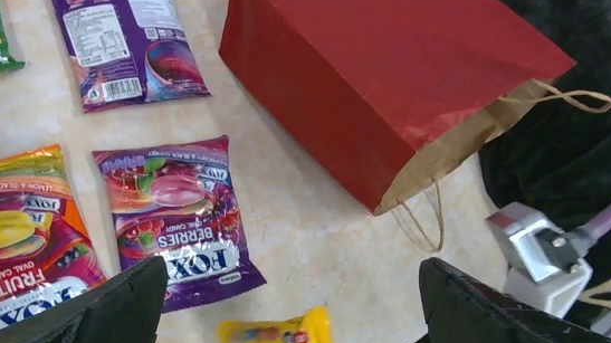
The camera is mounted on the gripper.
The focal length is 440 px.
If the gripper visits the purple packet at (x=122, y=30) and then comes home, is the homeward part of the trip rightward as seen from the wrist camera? Yes
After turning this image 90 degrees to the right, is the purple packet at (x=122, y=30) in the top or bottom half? Top
